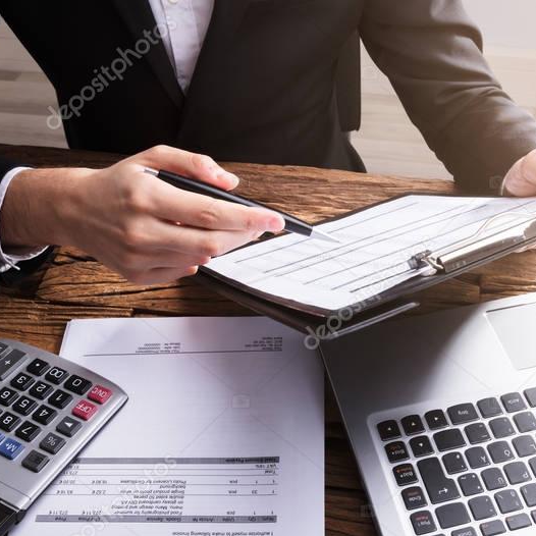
**Question:** Work out how far the printed document on clipboard at (416, 244) is from the point at (276, 369). Answer in millimeters.
**Answer:** Somewhere around 152 mm.

**Question:** distance from camera to the printed document on clipboard at (416, 244)? Answer in millimeters.
**Answer:** It's about 602 mm away.

**Question:** Estimate how far from the lens the point at (408, 491) is. Answer in millimeters.
**Answer:** Looks like 578 mm.

**Question:** what depth is the metal clip on clipboard at (517, 231) at
Answer in millimeters.
**Answer:** The metal clip on clipboard at (517, 231) sits about 565 mm away.

**Question:** What distance separates the black pen from the camera? Answer in millimeters.
**Answer:** Roughly 650 mm.

**Question:** I'm checking: the clipboard at (451, 257) further than 290 mm from the camera?
**Answer:** Yes.

